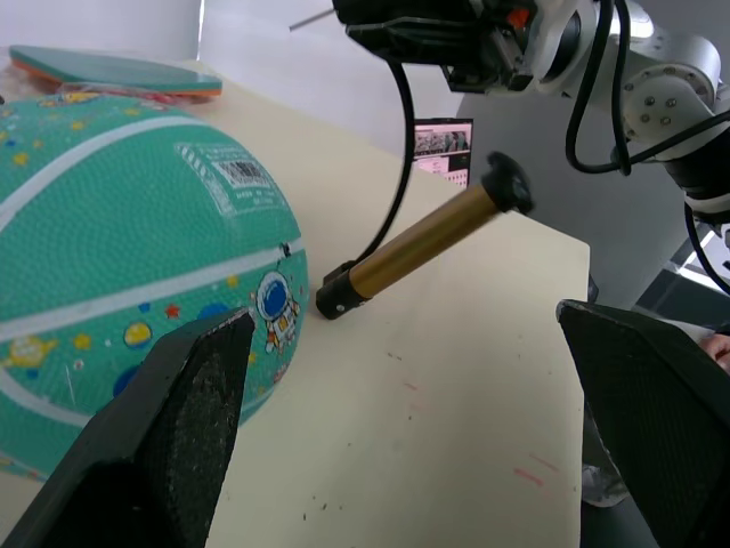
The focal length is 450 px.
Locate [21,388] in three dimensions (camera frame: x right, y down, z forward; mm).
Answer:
(-94, 31, 120)

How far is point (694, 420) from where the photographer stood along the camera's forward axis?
0.203 feet

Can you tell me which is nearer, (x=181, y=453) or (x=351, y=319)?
(x=181, y=453)

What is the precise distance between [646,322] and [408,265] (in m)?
0.230

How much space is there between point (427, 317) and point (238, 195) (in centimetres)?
25.0

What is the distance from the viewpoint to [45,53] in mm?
586

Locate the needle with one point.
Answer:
(311,18)

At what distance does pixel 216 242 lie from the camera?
0.155 metres

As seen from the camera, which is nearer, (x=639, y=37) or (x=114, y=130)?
(x=114, y=130)

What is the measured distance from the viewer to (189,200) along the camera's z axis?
0.506ft

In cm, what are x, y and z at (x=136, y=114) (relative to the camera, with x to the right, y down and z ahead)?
(-8.4, -5.8, 16.1)

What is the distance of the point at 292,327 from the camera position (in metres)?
0.195

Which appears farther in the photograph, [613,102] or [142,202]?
[613,102]

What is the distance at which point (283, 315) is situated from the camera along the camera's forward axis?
0.608 feet

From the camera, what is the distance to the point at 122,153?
14.6 cm

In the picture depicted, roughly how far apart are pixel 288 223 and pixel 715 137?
0.276m

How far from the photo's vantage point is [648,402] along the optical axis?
0.071 m
